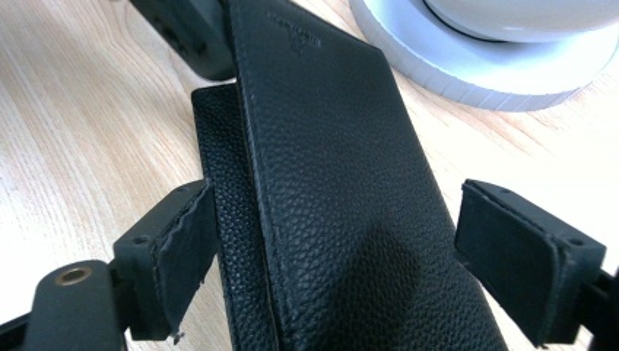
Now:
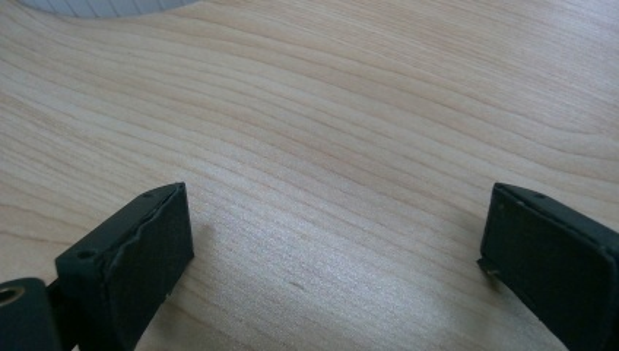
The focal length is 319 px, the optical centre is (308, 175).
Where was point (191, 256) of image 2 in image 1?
on the gripper
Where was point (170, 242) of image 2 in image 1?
on the gripper
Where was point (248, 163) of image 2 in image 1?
hidden
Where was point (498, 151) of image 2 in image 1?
out of view
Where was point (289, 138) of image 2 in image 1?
hidden
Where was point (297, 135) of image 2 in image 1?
hidden
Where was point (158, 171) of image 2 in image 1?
hidden
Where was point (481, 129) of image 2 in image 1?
out of view
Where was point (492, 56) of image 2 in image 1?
out of view
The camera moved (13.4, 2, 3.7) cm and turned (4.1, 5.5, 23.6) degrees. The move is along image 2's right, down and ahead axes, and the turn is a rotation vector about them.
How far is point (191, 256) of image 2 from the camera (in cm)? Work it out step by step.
In image 1: it moves with the camera, so can't triangulate
Estimated depth ~ 9.4 cm
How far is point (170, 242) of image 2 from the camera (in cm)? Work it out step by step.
In image 1: it moves with the camera, so can't triangulate
Estimated depth ~ 7.3 cm
